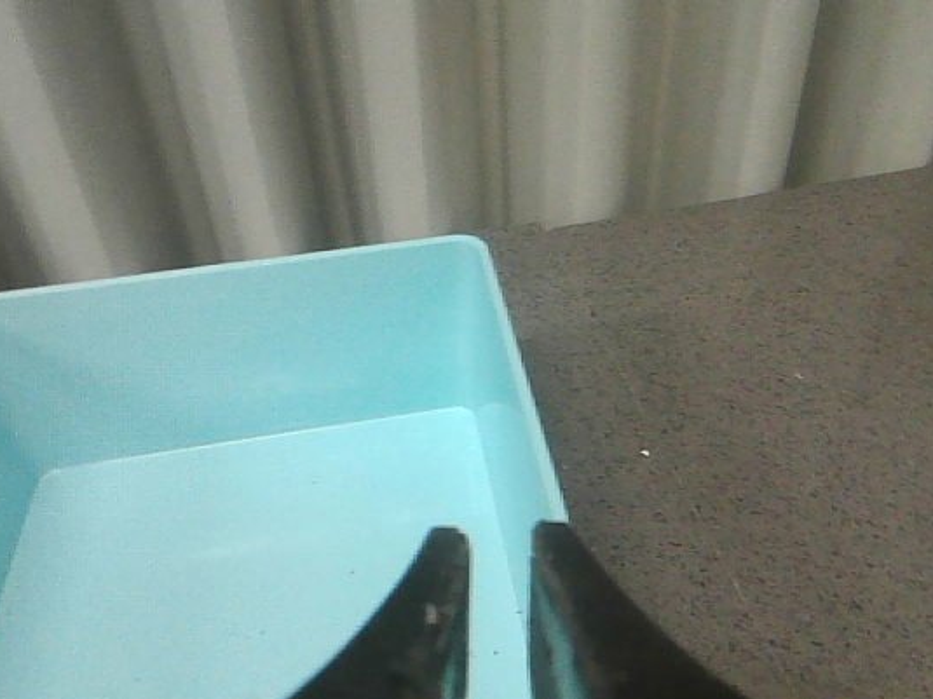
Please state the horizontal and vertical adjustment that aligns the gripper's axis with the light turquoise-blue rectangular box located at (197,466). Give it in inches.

Left: 5.5 in / down: 4.4 in

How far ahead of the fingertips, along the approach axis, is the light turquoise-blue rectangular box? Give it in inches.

~11.1 in

